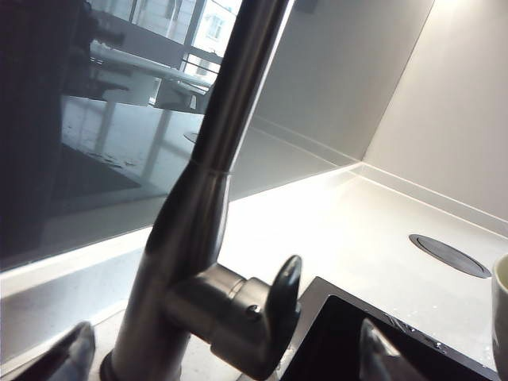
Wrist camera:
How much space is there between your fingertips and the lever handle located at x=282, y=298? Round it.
0.03 meters
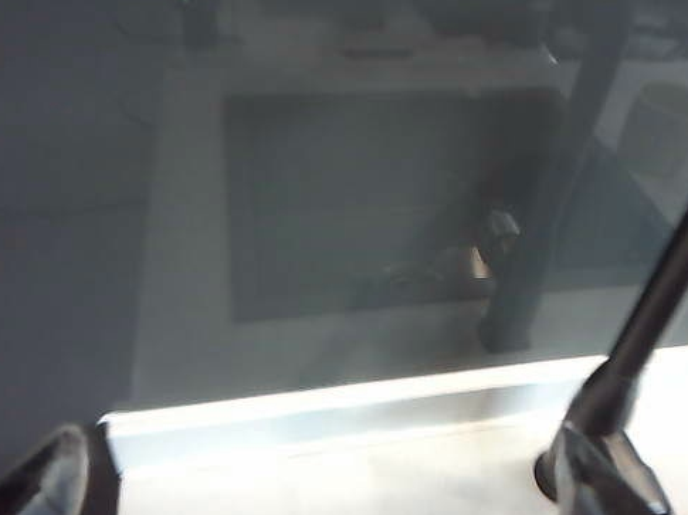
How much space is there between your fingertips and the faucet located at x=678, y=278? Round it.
0.30 meters
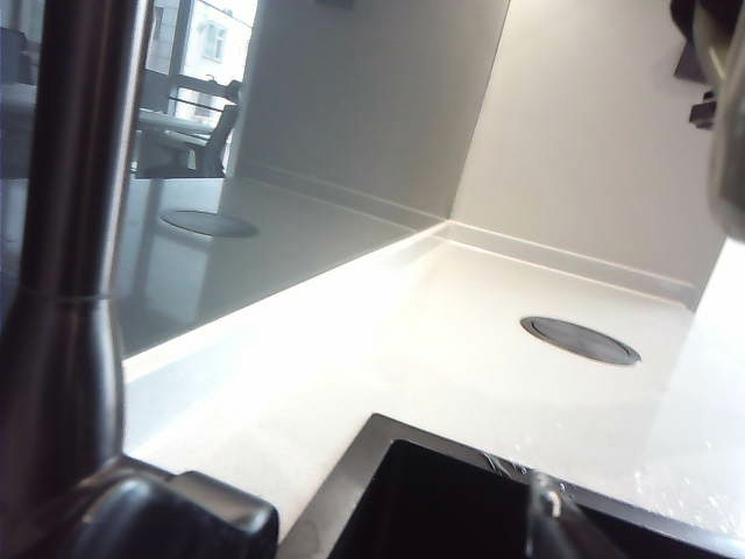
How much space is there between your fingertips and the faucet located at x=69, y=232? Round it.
0.10 meters
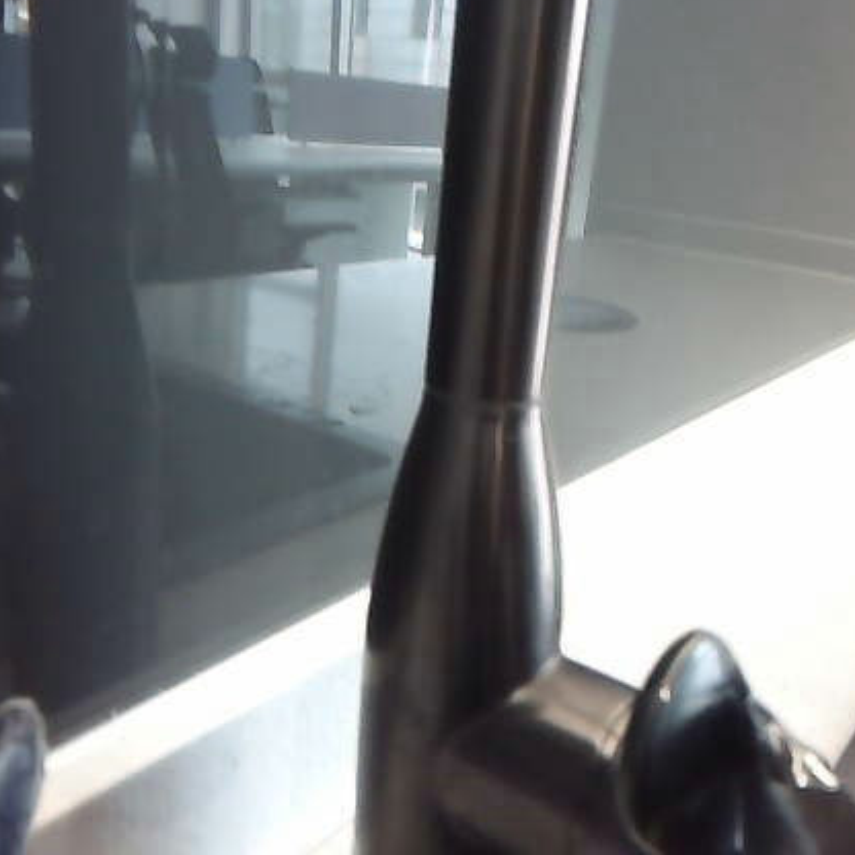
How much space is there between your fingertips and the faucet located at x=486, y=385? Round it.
0.09 meters
